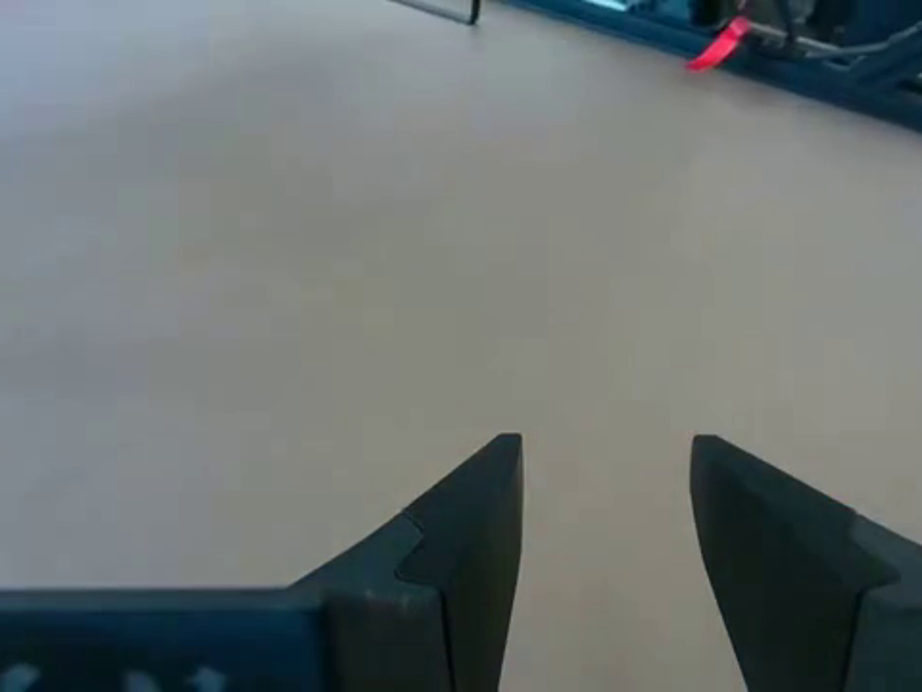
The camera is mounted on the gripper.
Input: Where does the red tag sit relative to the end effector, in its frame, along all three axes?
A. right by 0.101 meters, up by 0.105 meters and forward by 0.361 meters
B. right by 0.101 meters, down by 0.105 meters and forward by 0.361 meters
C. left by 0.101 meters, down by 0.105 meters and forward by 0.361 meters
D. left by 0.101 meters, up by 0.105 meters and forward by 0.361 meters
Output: A
